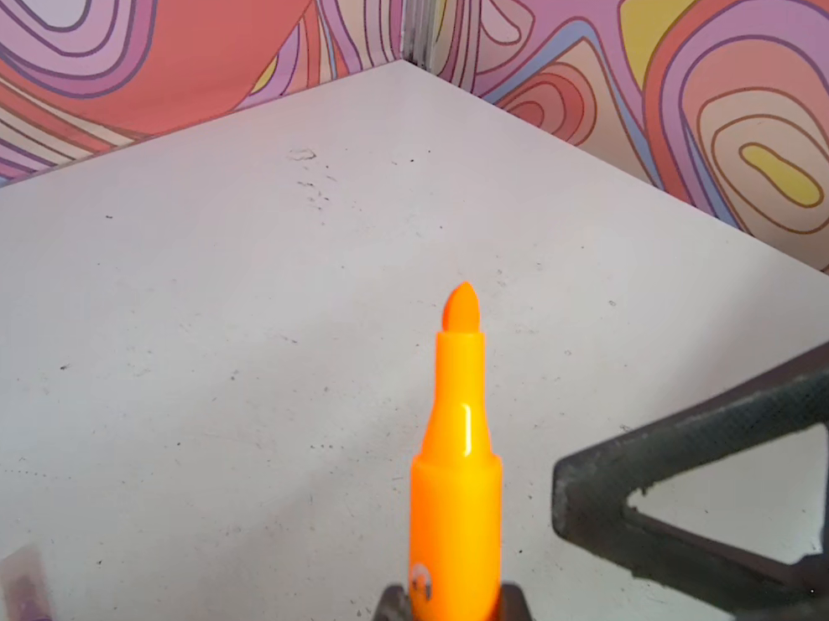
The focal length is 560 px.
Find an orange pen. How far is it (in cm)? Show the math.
Pixel: (453, 576)
Edges: (411, 548), (500, 550)
Size in the image = √((500 − 411)² + (550 − 548)²) = 89 px
Physical size ≈ 1.3 cm
Depth = focal length × physical size / size in the image = 560 × 1.3 / 89 = 8.2 cm
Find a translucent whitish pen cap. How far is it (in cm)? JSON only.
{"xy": [23, 566], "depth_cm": 28.3}
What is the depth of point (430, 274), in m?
0.48
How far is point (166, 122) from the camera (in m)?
0.62
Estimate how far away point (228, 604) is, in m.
0.28
